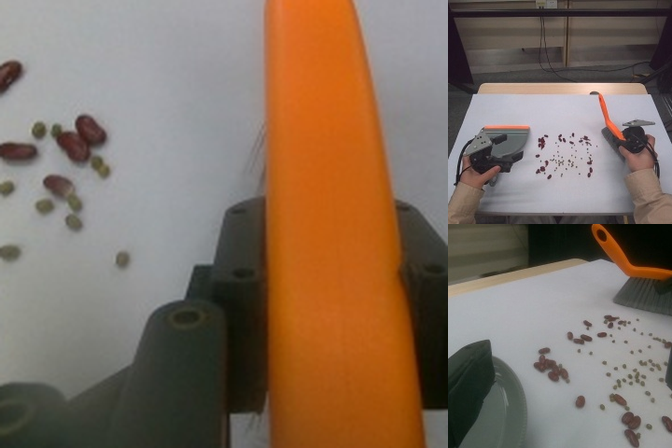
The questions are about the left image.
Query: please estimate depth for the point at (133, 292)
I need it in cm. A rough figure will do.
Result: About 16 cm from the camera.
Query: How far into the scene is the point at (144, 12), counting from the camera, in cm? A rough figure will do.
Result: It's 22 cm away.
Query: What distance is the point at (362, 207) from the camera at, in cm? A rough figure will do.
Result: Looks like 8 cm.
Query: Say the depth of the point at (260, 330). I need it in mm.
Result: I'd say 77 mm.
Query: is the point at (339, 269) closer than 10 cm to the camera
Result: Yes.
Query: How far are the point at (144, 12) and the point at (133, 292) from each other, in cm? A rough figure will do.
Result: Estimated: 13 cm.
